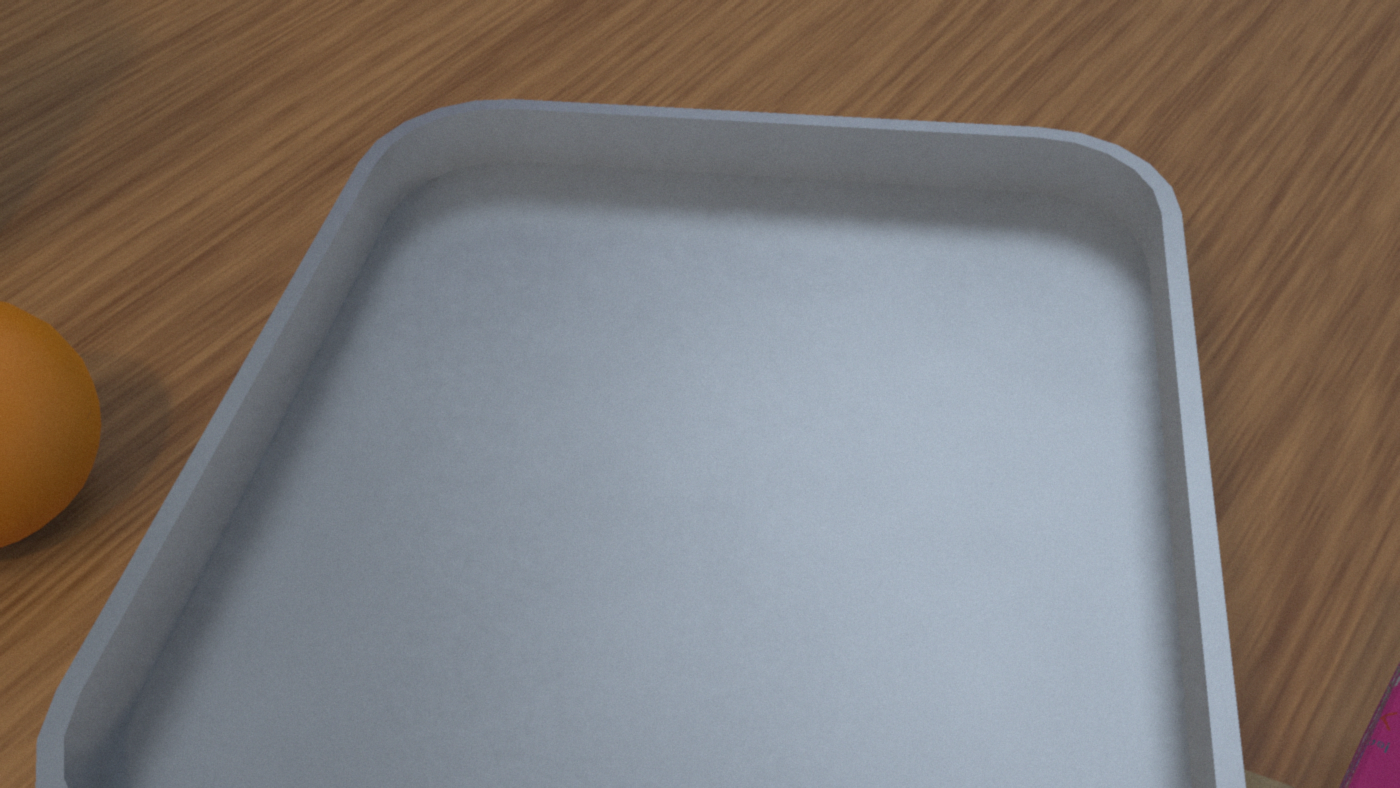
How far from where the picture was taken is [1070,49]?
476mm

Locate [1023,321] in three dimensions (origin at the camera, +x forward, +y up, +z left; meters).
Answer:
(0.376, 0.019, -0.085)

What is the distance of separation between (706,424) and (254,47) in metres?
0.251

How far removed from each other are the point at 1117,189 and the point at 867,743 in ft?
0.614

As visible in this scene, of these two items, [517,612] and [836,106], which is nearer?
[517,612]

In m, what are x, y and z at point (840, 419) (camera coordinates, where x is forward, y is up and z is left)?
(0.354, -0.006, -0.035)

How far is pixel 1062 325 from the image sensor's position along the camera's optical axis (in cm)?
37.4

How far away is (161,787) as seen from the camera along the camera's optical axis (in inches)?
11.37

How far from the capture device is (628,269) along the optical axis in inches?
15.71

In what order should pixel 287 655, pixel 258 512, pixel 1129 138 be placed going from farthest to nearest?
pixel 1129 138 → pixel 258 512 → pixel 287 655

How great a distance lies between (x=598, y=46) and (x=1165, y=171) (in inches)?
7.57

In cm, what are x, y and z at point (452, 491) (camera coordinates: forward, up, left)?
(34.3, -2.3, 5.9)

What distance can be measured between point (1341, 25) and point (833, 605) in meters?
0.300

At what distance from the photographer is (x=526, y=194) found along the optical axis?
42.7 cm

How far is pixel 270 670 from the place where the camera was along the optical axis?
30.8 centimetres

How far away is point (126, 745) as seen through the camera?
296mm

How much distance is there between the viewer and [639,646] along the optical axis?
1.010 feet

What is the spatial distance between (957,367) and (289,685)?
17.8cm

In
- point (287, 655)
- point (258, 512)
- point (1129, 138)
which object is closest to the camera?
point (287, 655)

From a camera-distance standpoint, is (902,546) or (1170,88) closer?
(902,546)

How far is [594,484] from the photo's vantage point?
342mm

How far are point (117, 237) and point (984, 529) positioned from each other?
26.9cm

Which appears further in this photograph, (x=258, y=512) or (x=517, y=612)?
(x=258, y=512)
